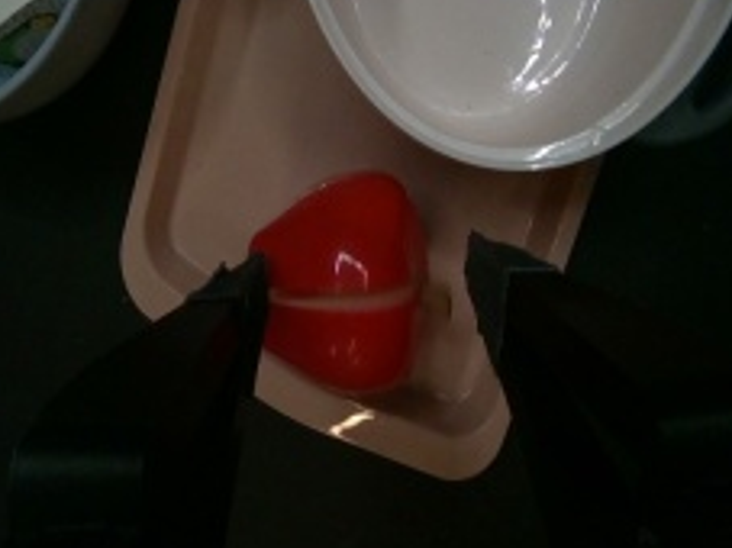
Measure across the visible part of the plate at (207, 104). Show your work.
Actual size ≈ 15.4 cm
Edge pixels: (163, 77), (582, 216)
Apparent size = √((582 − 163)² + (216 − 77)²) = 441 px
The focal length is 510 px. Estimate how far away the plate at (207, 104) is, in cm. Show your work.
Depth = focal length × actual size ÷ apparent size = 510 × 15.4 ÷ 441 = 17.8 cm
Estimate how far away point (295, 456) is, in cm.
20.1
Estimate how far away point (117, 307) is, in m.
0.203
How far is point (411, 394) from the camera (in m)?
0.195
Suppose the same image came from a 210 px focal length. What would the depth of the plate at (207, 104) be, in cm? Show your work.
Depth = focal length × actual size ÷ apparent size = 210 × 15.4 ÷ 441 = 7.3 cm
